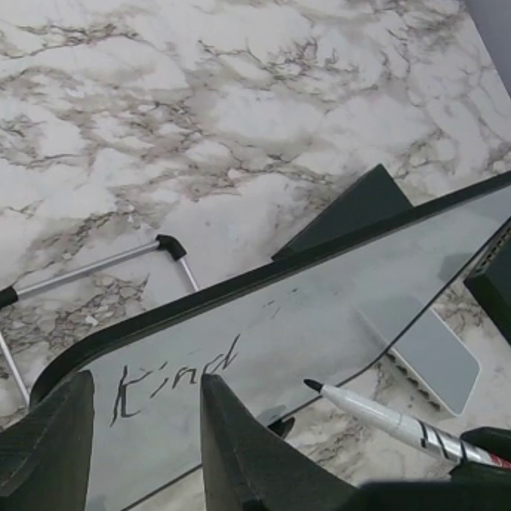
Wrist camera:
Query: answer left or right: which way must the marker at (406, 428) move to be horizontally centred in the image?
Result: left
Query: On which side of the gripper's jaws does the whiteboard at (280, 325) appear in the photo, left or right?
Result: right
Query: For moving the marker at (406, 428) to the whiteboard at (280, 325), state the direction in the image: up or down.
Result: up
